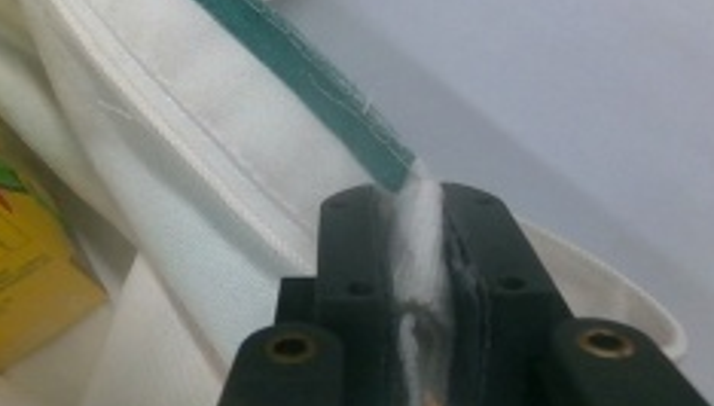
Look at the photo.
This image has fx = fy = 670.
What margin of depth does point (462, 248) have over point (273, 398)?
1.0 inches

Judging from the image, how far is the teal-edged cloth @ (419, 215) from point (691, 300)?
5.4 inches

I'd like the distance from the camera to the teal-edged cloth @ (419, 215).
3.8 inches

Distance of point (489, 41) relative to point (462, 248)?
7.2 inches

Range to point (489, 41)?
10.0 inches

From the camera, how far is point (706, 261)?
8.0 inches

